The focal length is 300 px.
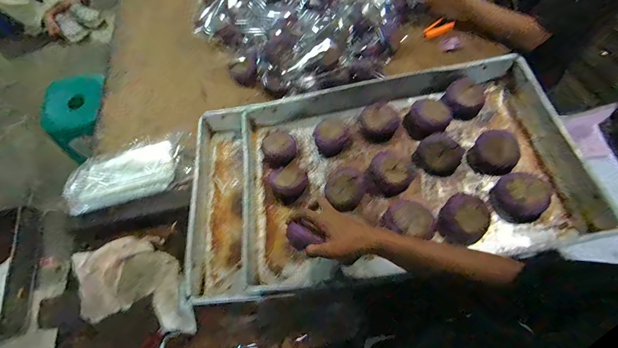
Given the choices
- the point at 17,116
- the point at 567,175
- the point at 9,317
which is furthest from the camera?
the point at 17,116

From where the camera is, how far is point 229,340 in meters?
0.592

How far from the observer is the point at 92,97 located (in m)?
1.210

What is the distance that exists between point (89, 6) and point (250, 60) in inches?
74.56

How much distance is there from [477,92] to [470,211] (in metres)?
0.298

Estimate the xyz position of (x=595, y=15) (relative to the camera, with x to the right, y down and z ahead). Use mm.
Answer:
(936, -516, 966)

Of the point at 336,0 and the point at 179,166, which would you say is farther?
the point at 336,0

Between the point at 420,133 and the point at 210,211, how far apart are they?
1.573 ft

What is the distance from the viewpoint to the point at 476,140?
0.602 meters

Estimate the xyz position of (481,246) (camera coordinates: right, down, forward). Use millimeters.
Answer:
(313, 131, 537)

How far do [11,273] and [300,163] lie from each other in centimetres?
139.8

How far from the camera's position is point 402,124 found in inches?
26.26

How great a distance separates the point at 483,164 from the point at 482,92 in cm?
18.7

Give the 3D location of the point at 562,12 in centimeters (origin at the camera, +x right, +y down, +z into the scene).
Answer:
(89.7, -57.1, 105.3)

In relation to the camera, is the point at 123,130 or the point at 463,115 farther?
the point at 123,130

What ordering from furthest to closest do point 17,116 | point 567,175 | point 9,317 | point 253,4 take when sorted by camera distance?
point 17,116 → point 9,317 → point 253,4 → point 567,175

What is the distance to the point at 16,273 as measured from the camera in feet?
4.139

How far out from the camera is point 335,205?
0.595 metres

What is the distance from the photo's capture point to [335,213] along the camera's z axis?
0.489 metres

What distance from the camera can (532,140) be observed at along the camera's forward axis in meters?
0.562

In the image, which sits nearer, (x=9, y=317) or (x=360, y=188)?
(x=360, y=188)

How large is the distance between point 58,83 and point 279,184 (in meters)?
1.052

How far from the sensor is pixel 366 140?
671mm
